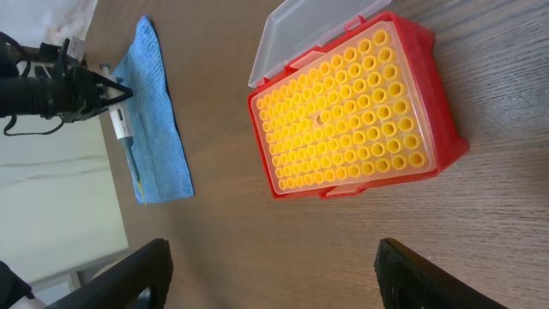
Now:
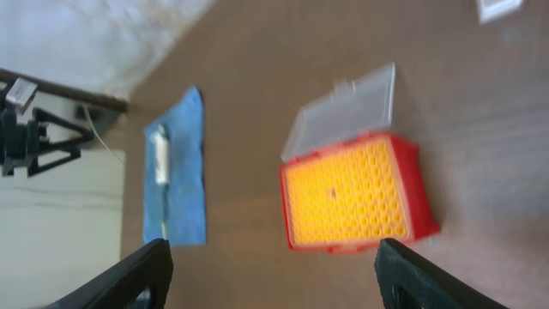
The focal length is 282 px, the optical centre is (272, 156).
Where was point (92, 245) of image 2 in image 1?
[100, 206]
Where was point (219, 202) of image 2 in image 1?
[198, 150]
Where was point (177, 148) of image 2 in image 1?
[144, 94]
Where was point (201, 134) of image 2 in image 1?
[163, 73]
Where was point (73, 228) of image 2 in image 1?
[76, 194]
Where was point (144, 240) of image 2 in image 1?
[138, 200]
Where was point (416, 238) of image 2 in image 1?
[441, 167]
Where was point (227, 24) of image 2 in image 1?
out of view
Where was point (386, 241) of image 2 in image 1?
on the gripper
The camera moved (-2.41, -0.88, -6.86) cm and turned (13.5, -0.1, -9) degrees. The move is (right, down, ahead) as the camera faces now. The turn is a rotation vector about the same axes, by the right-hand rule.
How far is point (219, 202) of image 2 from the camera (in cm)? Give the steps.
Match in image 1: (198, 150)
Lens distortion: small
Without the rotation = (198, 150) rotated by (-13.5, 0.1, 9) degrees = (194, 205)
Disparity in x = 194 - 219 = -25 px
Pixels from centre = 194 - 272 = -78 px
Depth = (focal length · move right - pixels from centre · move ahead) / disparity = (282 · (-2.41) - (-78) · (-6.86)) / (-25) = (-679.62 - 535.08) / (-25) = -1214.7 / (-25) = 48.6 cm
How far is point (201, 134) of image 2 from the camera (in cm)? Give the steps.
Match in image 1: (163, 73)
Lens distortion: small
Without the rotation = (163, 73) rotated by (-13.5, 0.1, 9) degrees = (177, 126)
Disparity in x = 177 - 201 = -24 px
Pixels from centre = 177 - 272 = -95 px
Depth = (focal length · move right - pixels from centre · move ahead) / disparity = (282 · (-2.41) - (-95) · (-6.86)) / (-24) = (-679.62 - 651.7) / (-24) = -1331.32 / (-24) = 55.5 cm
